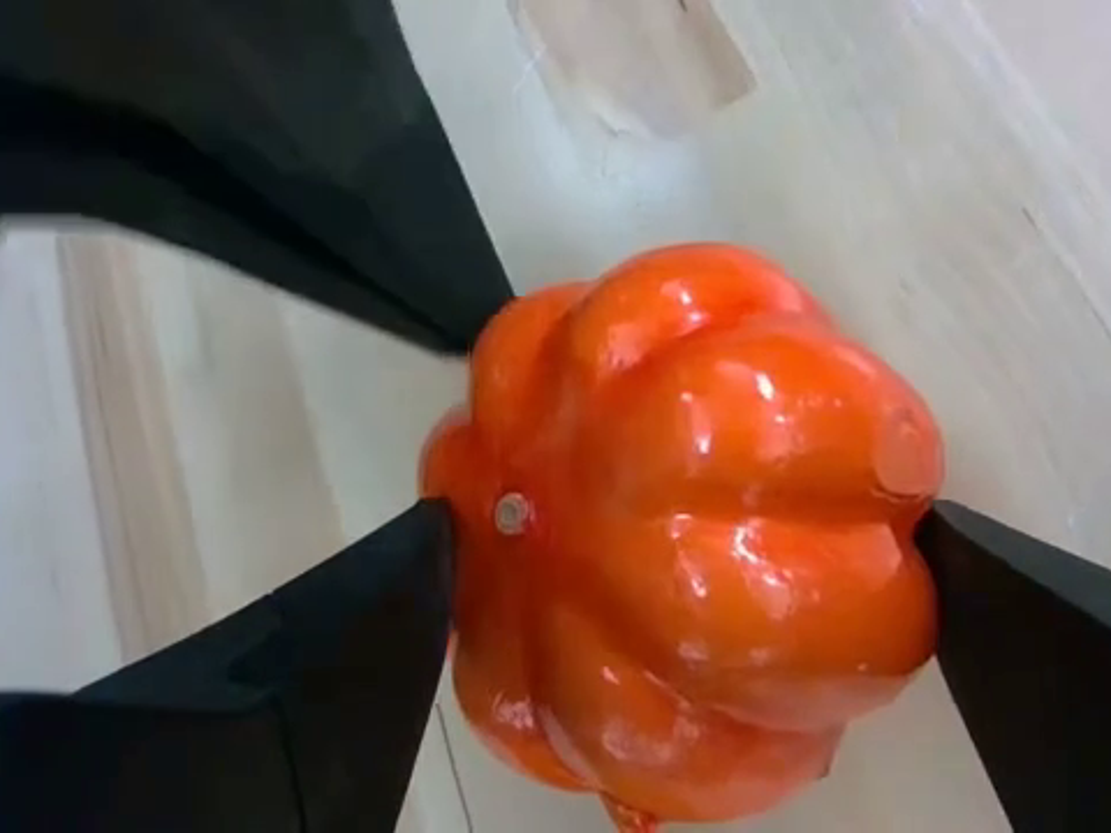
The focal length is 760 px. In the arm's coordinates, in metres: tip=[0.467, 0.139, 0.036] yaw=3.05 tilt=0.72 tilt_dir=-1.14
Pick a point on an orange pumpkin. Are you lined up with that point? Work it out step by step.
Orange pumpkin: at (686, 463)
Spot straight below the gripper: (707, 540)
Offset right in the image ≈ 0.009 m (measured parallel to the ground, though from here the point appears left of the landing spot)
Offset up in the image ≈ 0.006 m
Image right, in the arm's axes = (cos(yaw), sin(yaw)) = (cos(3.05), sin(3.05)) = (-0.996, 0.091)
Image up, in the arm's axes = (-sin(yaw), cos(yaw)) = (-0.091, -0.996)
Move = offset right × image right + offset up × image up = 0.009 × (-0.996, 0.091) + 0.006 × (-0.091, -0.996) = (-0.010, -0.005) m
Target = tip + move = (0.467, 0.139) + (-0.010, -0.005) = (0.457, 0.134) m
Length of the move = √((-0.010)² + (-0.005)²) = 0.011 m
Lined up (within 0.02 m)? 0.011 < 0.02, so yes
